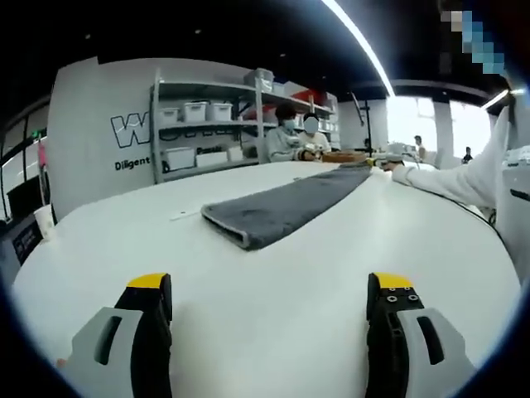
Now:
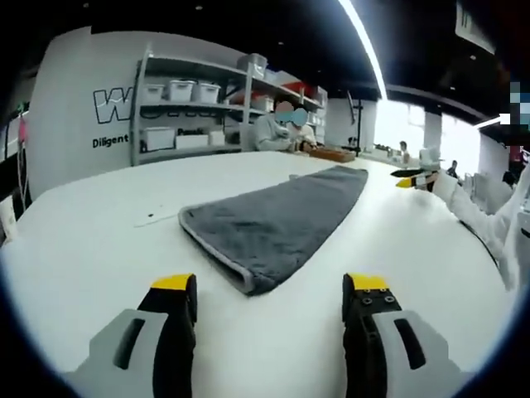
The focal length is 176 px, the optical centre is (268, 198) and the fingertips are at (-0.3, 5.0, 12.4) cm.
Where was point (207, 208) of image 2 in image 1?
[224, 204]
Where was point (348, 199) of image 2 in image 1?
[343, 191]
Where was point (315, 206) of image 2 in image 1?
[311, 197]
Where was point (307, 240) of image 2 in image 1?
[296, 218]
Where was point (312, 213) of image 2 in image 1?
[307, 202]
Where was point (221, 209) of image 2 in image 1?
[237, 202]
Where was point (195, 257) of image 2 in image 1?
[215, 234]
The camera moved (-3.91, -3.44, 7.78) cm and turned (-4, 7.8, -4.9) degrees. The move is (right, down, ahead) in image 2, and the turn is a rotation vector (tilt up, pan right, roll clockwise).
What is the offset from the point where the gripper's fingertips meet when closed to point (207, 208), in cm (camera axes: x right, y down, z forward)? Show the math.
In image 1: (224, 204)
Lens distortion: small
Corrected for the turn = (224, 204) rotated by (4, -7.8, 4.9) degrees = (198, 187)
Shift in y = 187 - 208 = -21 px
Pixels from centre = 187 - 198 = -11 px
Depth = (focal length * move down - pixels from centre * move ahead) / shift = (176 * (-3.44) - (-11) * 7.78) / (-21) = (-605.44 - (-85.58)) / (-21) = -519.86 / (-21) = 24.8 cm
Right of the camera ~ -8.9 cm
Down from the camera ~ 1.5 cm
Offset = (right, down, depth) - fingertips = (-8.9, 1.5, 24.8) - (-0.3, 5.0, 12.4) = (-8.6, -3.5, 12.4) cm
Is that point where the fingertips would close? no
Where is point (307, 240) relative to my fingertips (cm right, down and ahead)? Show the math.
In image 1: (296, 218)
Lens distortion: small
Corrected for the turn = (296, 218) rotated by (4, -7.8, 4.9) degrees = (270, 207)
Shift in x = 270 - 307 = -37 px
Pixels from centre = 270 - 268 = 2 px
Depth = (focal length * move right - pixels from centre * move ahead) / shift = (176 * (-3.91) - 2 * 7.78) / (-37) = (-688.16 - 15.56) / (-37) = -703.72 / (-37) = 19.0 cm
Right of the camera ~ 4.4 cm
Down from the camera ~ 4.8 cm
Offset = (right, down, depth) - fingertips = (4.4, 4.8, 19.0) - (-0.3, 5.0, 12.4) = (4.7, -0.2, 6.6) cm
Is that point where the fingertips would close? no
